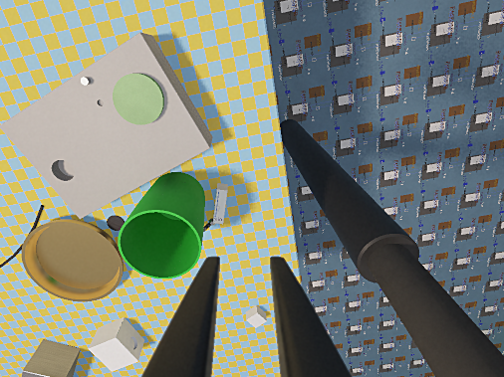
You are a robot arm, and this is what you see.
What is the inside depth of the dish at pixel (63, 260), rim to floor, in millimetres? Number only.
17
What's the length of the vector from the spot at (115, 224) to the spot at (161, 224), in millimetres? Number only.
77
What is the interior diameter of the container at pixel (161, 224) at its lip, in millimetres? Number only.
81
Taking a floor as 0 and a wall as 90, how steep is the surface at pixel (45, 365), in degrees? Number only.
90
